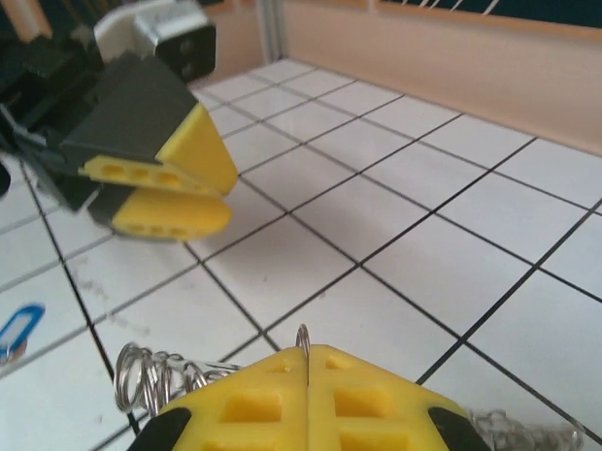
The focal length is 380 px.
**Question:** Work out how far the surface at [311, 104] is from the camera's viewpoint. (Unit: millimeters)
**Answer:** 589 mm

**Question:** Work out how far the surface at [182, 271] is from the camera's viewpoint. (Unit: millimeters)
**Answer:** 341 mm

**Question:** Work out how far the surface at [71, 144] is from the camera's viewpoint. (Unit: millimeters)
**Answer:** 147 mm

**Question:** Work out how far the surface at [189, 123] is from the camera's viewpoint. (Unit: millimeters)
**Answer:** 163 mm

